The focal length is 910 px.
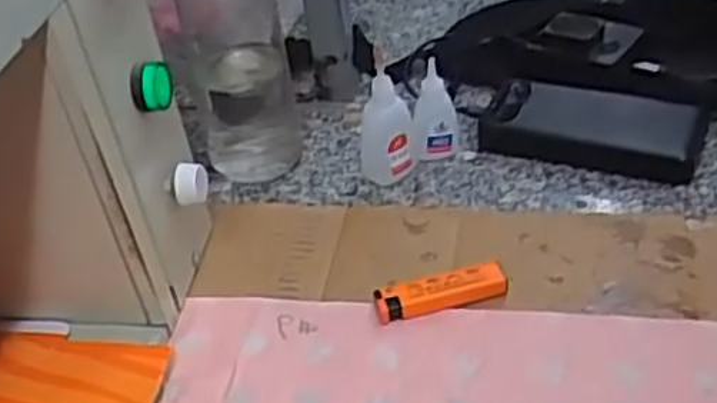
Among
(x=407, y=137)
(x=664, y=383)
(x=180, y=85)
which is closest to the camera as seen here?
(x=664, y=383)

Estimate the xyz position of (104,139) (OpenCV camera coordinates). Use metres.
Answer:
(-0.135, -0.033, 0.483)

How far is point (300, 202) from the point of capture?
0.670m

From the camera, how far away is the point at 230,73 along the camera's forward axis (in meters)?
0.710

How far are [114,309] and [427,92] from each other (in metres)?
0.265

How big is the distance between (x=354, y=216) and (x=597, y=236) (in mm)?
165

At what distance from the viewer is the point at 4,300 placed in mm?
560

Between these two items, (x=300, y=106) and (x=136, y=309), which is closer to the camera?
(x=136, y=309)

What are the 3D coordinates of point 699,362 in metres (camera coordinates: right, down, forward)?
(0.185, 0.088, 0.494)

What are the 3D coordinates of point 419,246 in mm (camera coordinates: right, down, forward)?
(40, 30, 598)

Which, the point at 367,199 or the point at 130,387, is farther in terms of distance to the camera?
the point at 367,199

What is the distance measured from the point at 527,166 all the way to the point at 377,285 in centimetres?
15.8

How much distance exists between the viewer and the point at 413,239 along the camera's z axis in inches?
23.80

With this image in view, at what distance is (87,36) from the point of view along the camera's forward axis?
0.468 meters

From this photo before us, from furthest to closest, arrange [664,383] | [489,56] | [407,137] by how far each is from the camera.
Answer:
[489,56]
[407,137]
[664,383]

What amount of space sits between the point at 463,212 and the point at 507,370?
0.481 feet

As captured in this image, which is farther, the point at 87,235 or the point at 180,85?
the point at 180,85

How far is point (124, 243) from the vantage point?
0.512m

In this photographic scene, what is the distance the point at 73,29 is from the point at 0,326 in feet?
0.723

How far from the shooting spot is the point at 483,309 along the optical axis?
0.545 metres

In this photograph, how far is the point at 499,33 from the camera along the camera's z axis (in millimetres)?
767

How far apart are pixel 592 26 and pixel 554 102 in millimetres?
84

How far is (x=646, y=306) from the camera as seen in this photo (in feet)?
1.735
